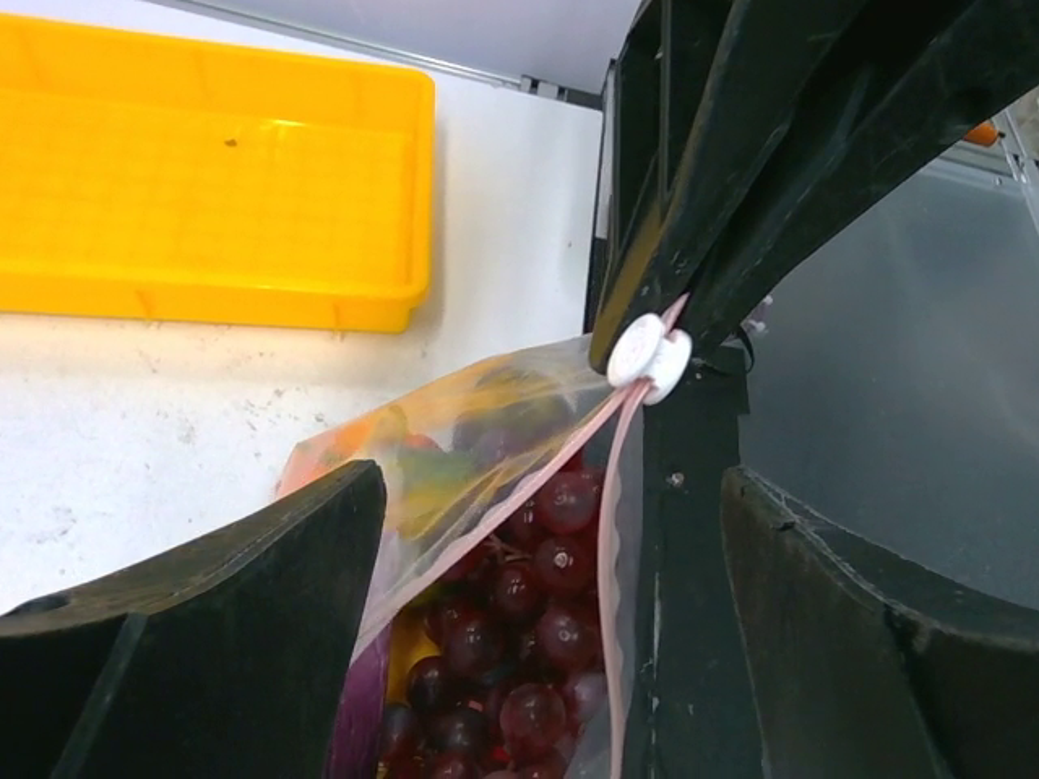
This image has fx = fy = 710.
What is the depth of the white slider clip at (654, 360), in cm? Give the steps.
Physical size ≈ 1.4 cm
Edge pixels: (617, 340), (681, 375)
Size in the image = √((681 − 617)² + (375 − 340)²) = 73 px
Distance from the camera = focal length × physical size / size in the image = 710 × 1.4 / 73 = 13.6 cm
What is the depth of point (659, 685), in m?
0.43
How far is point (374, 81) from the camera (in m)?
0.59
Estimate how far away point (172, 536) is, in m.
0.42
